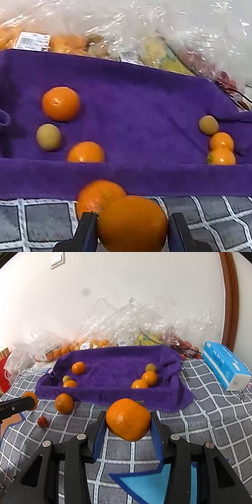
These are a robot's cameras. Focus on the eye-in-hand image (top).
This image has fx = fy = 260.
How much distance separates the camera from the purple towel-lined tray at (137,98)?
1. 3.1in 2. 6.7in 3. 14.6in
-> 3.
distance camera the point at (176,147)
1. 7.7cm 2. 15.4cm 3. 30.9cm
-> 3.
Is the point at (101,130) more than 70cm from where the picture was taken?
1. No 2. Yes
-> 1.
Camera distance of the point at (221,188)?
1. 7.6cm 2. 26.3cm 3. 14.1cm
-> 2.
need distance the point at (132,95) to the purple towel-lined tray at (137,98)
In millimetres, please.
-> 8mm
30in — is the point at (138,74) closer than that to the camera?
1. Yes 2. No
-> 1.
